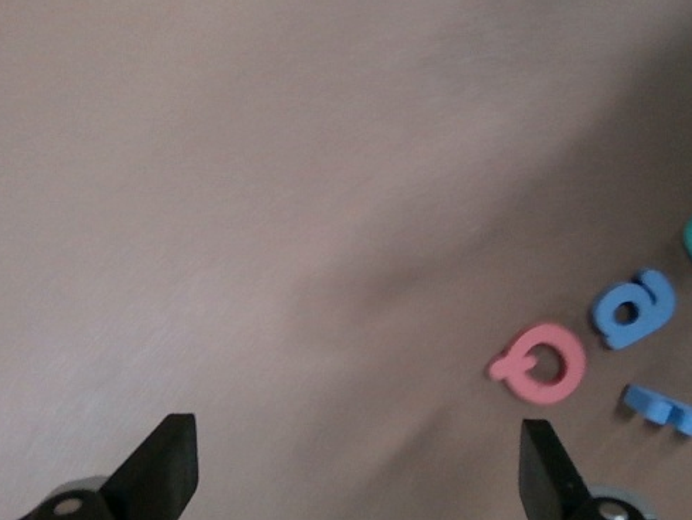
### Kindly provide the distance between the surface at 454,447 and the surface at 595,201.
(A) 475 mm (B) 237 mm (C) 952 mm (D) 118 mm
D

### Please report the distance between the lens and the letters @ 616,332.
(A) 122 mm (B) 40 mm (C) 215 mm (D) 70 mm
C

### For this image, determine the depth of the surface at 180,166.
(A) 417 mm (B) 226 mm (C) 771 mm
B

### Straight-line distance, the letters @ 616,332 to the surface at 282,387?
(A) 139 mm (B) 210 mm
A

